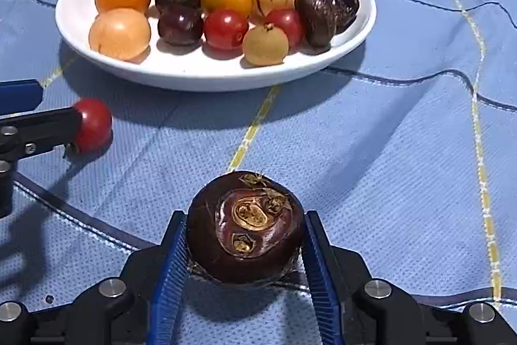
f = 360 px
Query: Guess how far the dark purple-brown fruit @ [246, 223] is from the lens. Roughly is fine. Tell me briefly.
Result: Roughly 108mm from the viewpoint.
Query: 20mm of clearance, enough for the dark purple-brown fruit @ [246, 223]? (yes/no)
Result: No
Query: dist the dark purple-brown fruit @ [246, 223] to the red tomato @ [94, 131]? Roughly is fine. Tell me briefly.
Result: The distance is about 109mm.
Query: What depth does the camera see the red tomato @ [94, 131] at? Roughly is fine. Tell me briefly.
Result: Close to 177mm.
